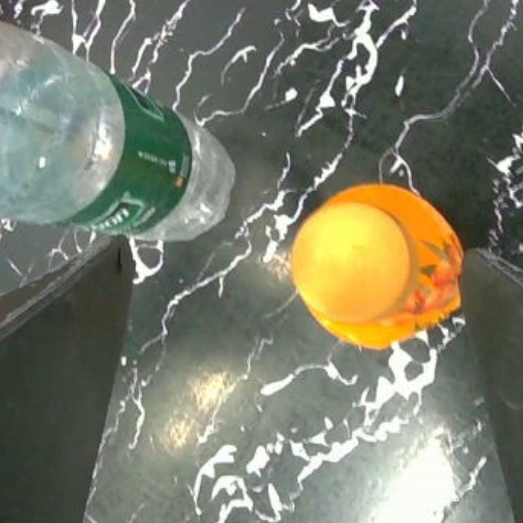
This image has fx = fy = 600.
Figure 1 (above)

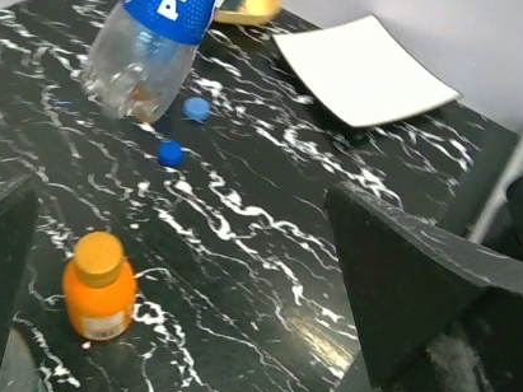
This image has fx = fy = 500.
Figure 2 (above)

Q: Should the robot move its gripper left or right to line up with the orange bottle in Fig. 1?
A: Right.
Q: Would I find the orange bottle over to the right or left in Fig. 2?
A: Left.
